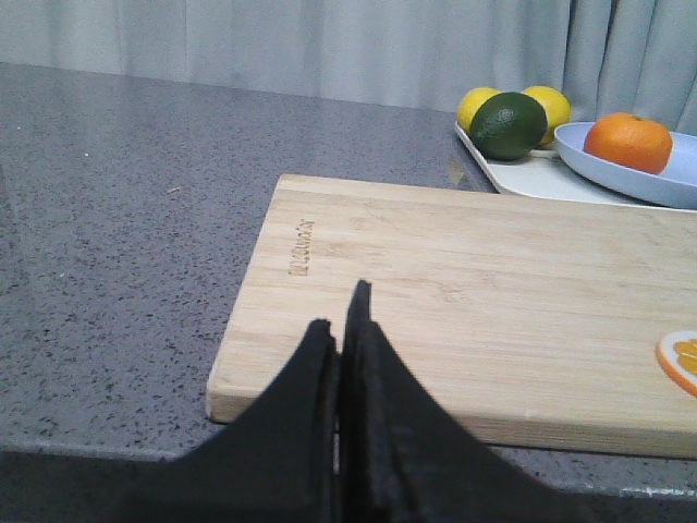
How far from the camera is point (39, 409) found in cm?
19.8

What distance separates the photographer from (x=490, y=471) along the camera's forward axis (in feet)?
0.219

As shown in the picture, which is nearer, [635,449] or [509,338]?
[635,449]

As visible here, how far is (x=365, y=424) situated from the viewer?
0.282 ft

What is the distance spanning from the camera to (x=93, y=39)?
73.9cm

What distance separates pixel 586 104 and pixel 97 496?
772 millimetres

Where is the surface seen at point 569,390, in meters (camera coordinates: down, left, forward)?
(0.061, -0.088, 0.215)

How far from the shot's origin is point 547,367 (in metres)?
0.227

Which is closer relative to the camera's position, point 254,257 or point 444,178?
point 254,257

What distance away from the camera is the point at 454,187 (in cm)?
47.1

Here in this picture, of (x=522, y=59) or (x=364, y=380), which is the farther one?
(x=522, y=59)

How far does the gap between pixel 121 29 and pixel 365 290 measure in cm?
73.6

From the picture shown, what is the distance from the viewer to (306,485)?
5.9cm

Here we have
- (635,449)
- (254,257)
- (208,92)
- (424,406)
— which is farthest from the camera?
(208,92)

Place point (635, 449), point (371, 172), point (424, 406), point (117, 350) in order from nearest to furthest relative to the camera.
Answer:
point (424, 406) < point (635, 449) < point (117, 350) < point (371, 172)

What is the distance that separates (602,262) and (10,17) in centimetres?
79.6

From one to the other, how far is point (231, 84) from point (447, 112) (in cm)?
31.0

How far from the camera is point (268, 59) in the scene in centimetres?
74.9

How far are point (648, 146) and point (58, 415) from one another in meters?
0.487

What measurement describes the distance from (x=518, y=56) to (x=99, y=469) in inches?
28.66

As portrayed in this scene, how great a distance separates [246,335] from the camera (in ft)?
0.735

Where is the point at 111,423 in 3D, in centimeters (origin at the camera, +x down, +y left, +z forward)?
(6.7, 8.6, 19.5)

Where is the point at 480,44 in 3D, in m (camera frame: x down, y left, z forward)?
(-0.267, -0.182, 0.742)
